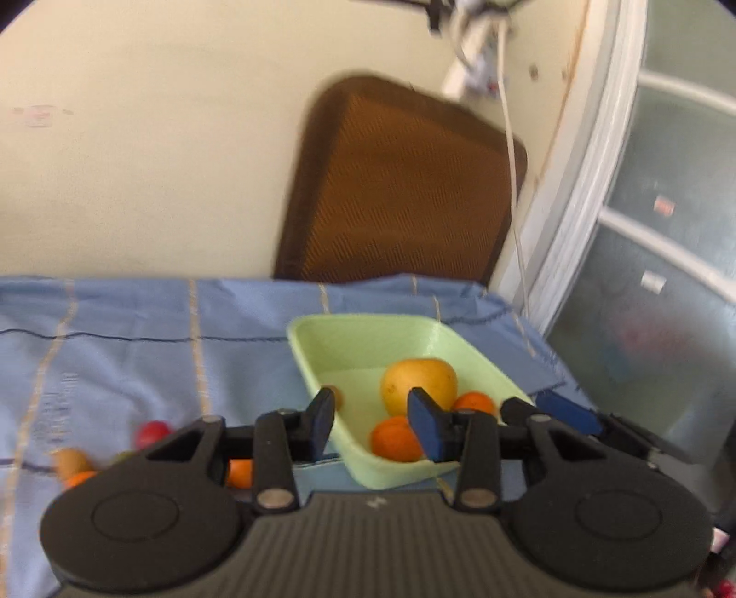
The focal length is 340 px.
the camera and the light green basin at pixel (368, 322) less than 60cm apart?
Yes
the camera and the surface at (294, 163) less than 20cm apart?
No
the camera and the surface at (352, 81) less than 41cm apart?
Yes
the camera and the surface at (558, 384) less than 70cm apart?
Yes
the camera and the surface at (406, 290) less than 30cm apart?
No
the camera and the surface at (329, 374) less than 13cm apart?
No
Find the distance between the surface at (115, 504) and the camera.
Roughly 4.4cm
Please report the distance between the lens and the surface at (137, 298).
Roughly 31.3cm
